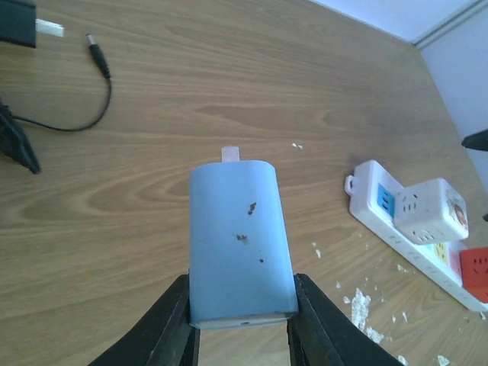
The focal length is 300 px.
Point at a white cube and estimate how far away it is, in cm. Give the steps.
Pixel: (431, 215)
Edge pixels: (424, 182), (434, 242)
Apparent span = sqrt((434 - 424)^2 + (242 - 182)^2) = 61 px
True span: about 7.2 cm
Depth = focal length * true span / apparent span = 300 * 7.2 / 61 = 35.4 cm
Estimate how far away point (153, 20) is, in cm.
28.6
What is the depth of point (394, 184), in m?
0.392
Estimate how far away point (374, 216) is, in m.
0.350
